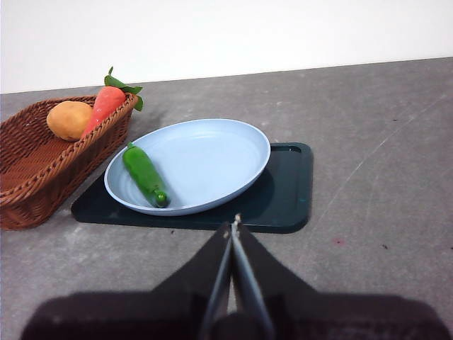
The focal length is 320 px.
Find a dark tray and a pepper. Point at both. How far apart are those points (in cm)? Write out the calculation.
Dark tray: pixel (287, 192), depth ≈ 34.6 cm
Pepper: pixel (145, 175), depth ≈ 35.2 cm
Difference in the image plane ≈ 15.6 cm
Depth difference = 35.2 - 34.6 = 0.6 cm
Straight-line distance = √(difference in the image plane² + depth difference²) = √(15.6² + 0.6²) = 15.6 cm
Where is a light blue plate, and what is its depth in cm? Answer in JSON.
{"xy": [233, 151], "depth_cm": 42.1}
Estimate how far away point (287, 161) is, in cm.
40.0
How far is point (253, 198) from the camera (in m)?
0.35
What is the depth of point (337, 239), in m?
0.28
